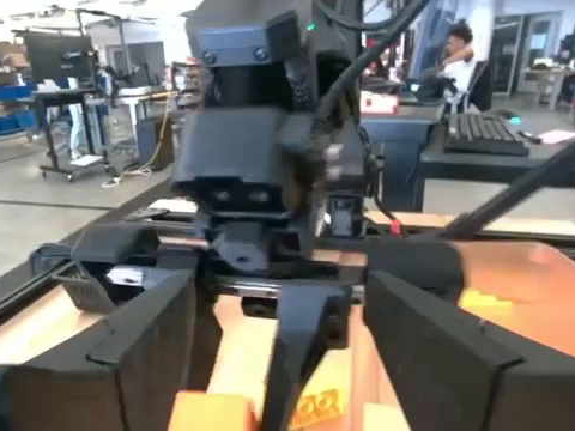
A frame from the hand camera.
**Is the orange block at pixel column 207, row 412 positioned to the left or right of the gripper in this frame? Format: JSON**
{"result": "left"}

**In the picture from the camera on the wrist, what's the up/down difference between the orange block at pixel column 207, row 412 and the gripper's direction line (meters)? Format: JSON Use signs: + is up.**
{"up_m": -0.049}

